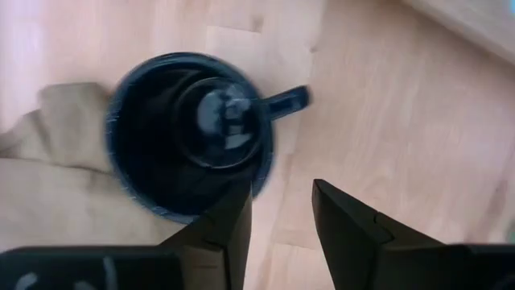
the tan cloth at (48, 185) depth along approach from fingertips (cm)	10.0
lateral correction for the tan cloth at (48, 185) (cm; positive means right)	-19.2
